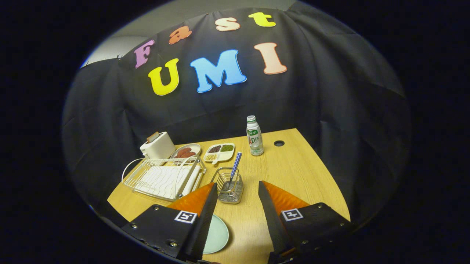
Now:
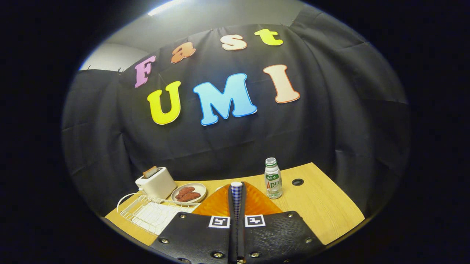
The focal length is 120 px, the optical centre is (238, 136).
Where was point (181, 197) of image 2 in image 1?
[179, 157]
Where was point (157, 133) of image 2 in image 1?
[158, 103]
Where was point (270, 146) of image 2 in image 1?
[258, 111]
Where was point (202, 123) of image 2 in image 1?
[198, 91]
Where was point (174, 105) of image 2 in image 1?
[173, 78]
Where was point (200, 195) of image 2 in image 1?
[195, 153]
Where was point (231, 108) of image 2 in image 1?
[224, 77]
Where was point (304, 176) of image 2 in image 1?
[286, 138]
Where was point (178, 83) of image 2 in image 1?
[176, 59]
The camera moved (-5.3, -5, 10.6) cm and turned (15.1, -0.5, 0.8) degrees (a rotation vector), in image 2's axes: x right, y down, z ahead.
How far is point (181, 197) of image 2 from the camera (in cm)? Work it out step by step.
Same point in image 1: (179, 157)
Lens distortion: too large to triangulate
Estimated depth ≈ 47.6 cm
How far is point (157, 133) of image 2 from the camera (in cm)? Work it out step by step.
Same point in image 1: (158, 103)
Lens distortion: too large to triangulate
Estimated depth ≈ 70.9 cm
